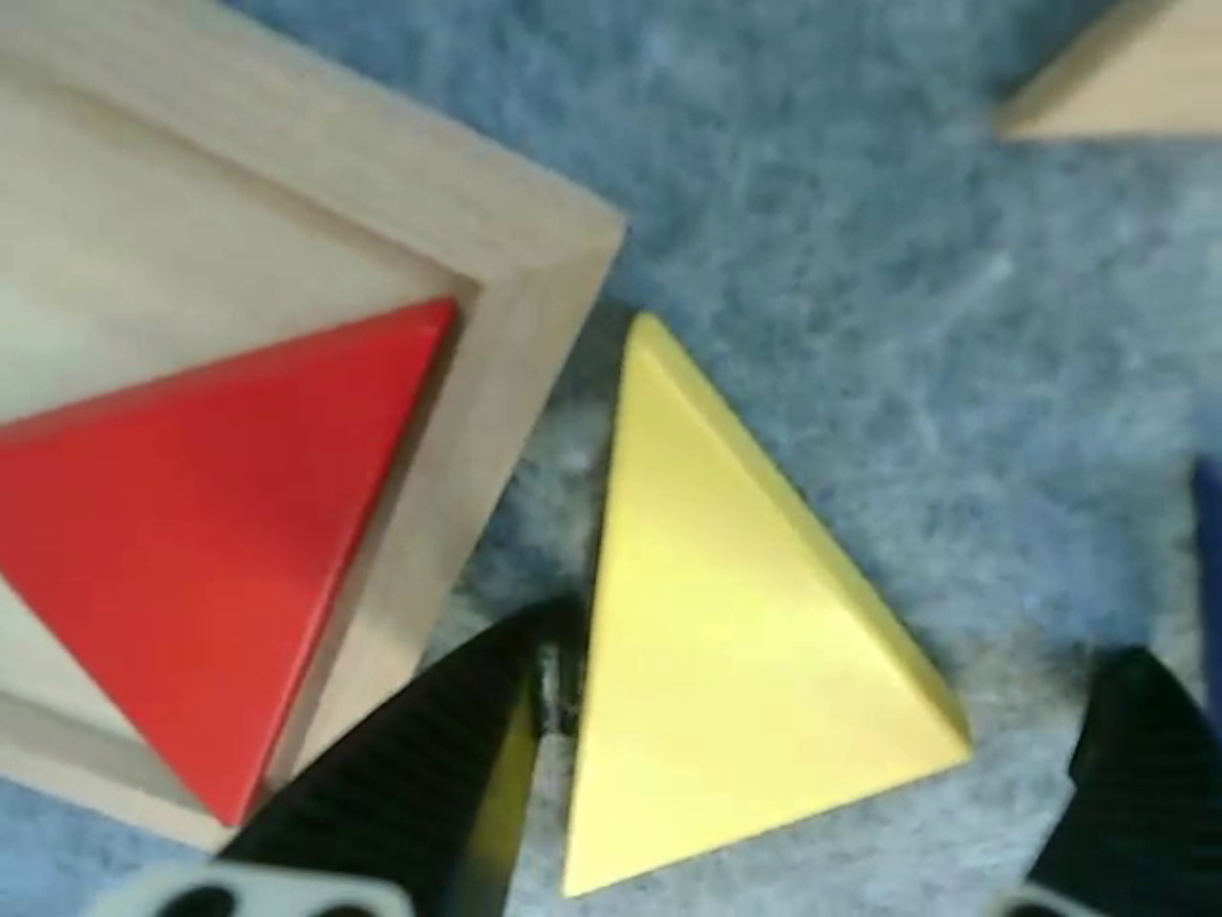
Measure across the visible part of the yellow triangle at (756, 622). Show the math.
Real size ≈ 3.9 cm
Edges: (592, 603), (912, 640)
Size in the image = √((912 − 592)² + (640 − 603)²) = 322 px
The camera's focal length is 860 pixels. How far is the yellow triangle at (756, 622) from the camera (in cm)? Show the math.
Distance = focal length × real size ÷ size in the image = 860 × 3.9 ÷ 322 = 10.4 cm
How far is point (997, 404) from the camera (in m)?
0.09
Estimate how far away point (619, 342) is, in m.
0.09
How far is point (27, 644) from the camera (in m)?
0.12
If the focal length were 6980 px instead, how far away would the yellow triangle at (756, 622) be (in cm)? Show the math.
Distance = focal length × real size ÷ size in the image = 6980 × 3.9 ÷ 322 = 84.5 cm
